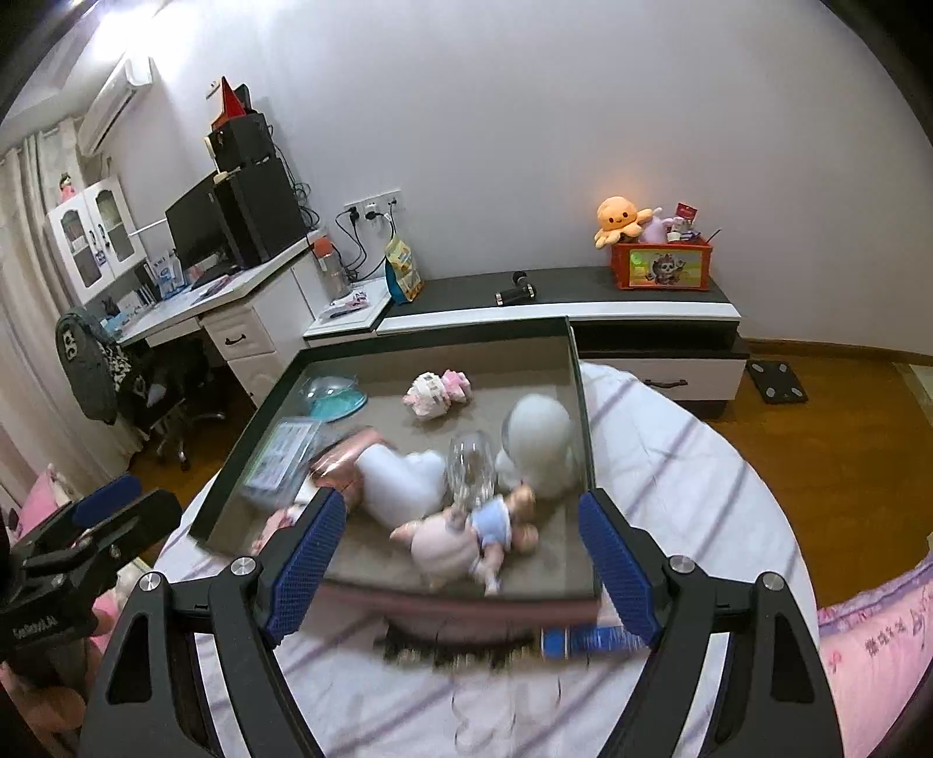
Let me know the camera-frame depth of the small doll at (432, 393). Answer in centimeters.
about 30.5 centimeters
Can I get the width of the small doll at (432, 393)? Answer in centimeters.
about 5.6 centimeters
